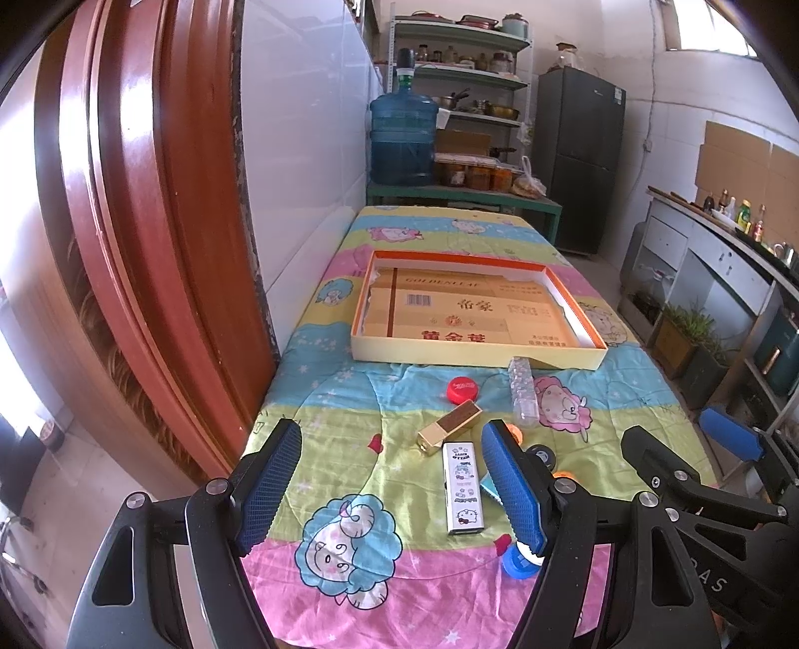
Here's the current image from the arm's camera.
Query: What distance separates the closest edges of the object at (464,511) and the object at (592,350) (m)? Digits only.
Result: 0.101
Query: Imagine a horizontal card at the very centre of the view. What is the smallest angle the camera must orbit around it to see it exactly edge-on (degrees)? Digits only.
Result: 36
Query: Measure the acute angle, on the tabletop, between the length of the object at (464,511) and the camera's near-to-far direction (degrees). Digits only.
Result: 1
